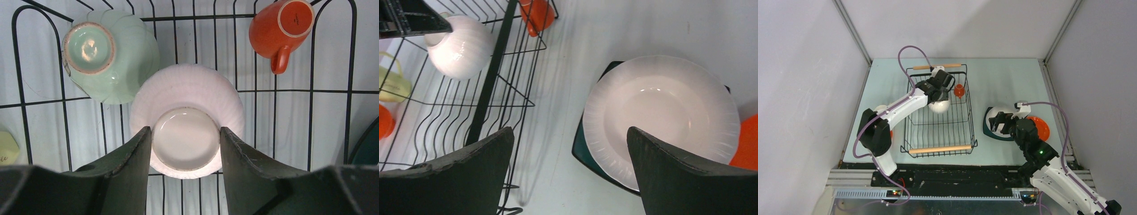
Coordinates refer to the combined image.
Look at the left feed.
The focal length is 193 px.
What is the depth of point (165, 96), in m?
0.149
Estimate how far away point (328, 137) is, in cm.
28.9
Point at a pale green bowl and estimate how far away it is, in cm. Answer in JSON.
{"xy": [111, 58], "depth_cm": 19.1}
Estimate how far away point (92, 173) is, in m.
0.061
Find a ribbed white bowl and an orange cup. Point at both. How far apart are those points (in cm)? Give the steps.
Ribbed white bowl: pixel (187, 89), depth ≈ 15.0 cm
Orange cup: pixel (277, 27), depth ≈ 19.5 cm
Offset across the image ≈ 11.4 cm
Depth offset = 19.5 − 15.0 = 4.5 cm
Straight-line distance = √(offset across the image² + depth offset²) = √(11.4² + 4.5²) = 12.3 cm
